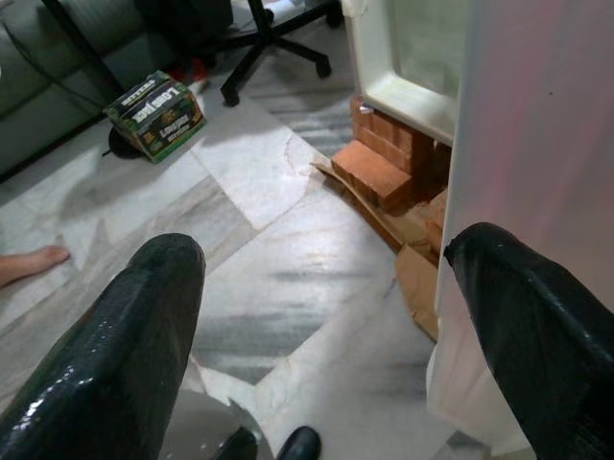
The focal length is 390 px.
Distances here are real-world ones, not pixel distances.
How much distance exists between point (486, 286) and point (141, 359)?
0.071 meters

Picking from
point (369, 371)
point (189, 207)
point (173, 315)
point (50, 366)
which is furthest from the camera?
point (189, 207)

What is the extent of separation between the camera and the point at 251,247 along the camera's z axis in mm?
1005

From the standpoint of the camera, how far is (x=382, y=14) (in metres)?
0.758

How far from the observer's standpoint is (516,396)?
0.075 meters

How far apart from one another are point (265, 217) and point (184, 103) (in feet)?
1.680

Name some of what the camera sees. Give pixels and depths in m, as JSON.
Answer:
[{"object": "green box", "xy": [156, 106], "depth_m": 1.216}, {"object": "marble floor", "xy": [241, 287], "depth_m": 0.946}]

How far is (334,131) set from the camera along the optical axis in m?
1.173

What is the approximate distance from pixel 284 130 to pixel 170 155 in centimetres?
40.3

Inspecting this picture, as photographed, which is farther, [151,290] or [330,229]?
[330,229]

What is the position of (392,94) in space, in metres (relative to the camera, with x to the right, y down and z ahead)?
(0.188, -0.282, 0.841)

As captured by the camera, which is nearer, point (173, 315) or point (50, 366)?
point (50, 366)

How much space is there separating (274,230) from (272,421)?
457 mm

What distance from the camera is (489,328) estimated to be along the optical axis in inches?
3.34

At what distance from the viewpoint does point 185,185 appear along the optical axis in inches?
47.25

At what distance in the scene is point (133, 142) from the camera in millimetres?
1265

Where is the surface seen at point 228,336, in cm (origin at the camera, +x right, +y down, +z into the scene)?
(-18.0, 26.1, 88.3)

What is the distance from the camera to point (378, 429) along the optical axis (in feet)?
2.321
